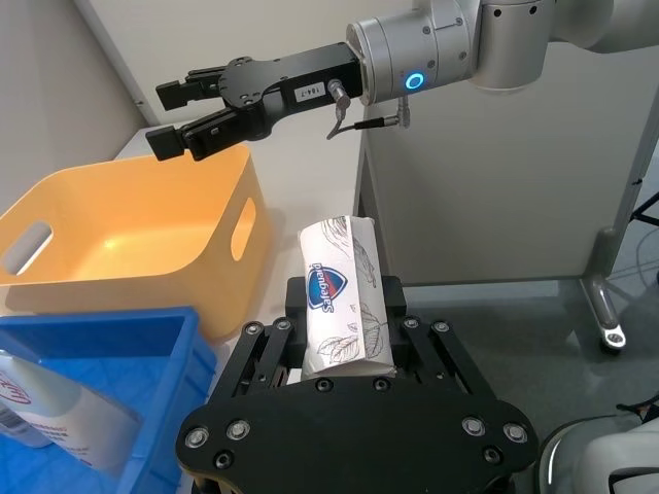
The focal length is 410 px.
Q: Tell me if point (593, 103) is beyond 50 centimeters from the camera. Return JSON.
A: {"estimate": true}
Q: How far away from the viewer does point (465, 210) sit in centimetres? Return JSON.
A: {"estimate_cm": 103.0}
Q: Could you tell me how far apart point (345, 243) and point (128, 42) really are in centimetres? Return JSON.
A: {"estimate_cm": 85.3}
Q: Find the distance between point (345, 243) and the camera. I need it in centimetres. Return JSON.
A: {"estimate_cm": 15.9}
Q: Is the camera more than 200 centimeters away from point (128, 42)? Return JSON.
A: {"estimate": false}
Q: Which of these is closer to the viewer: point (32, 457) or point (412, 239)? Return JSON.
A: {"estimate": "point (32, 457)"}
